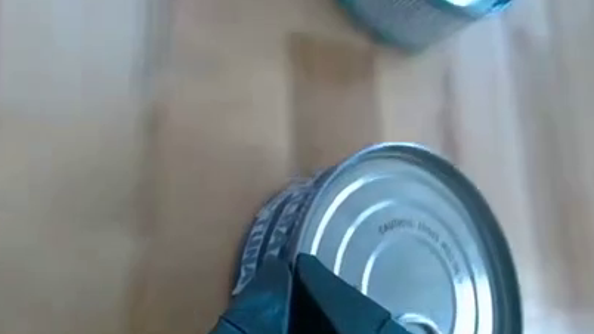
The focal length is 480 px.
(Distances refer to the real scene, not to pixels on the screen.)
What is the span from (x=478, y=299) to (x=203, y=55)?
4.50 inches

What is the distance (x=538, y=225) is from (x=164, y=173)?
0.17 m

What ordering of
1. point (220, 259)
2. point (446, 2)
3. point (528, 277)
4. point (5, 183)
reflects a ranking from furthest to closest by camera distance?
1. point (528, 277)
2. point (446, 2)
3. point (220, 259)
4. point (5, 183)

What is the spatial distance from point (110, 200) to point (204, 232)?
0.088 ft

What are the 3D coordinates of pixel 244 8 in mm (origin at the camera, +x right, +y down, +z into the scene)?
(-17, -50, 154)

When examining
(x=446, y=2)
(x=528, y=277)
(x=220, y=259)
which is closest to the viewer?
(x=220, y=259)

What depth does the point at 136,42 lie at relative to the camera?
0.426 ft

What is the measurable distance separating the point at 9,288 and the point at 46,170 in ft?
0.09

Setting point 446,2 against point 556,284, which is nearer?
point 446,2

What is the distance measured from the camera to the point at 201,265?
12.6cm

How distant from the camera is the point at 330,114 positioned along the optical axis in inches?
6.47

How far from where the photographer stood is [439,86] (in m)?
0.20

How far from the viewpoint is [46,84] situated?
0.372ft

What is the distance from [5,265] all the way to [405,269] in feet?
0.35

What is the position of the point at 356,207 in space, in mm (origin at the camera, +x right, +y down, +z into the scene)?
(16, 12, 137)

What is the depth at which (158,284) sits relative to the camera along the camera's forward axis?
11.8 cm

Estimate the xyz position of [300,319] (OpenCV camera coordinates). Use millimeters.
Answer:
(1, 28, 87)

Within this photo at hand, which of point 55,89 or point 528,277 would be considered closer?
point 55,89

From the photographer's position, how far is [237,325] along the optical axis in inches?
2.76

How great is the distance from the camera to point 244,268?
0.13 m

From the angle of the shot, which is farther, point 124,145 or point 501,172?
point 501,172

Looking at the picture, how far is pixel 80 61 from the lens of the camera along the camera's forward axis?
120 millimetres

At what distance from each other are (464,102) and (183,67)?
0.12 meters
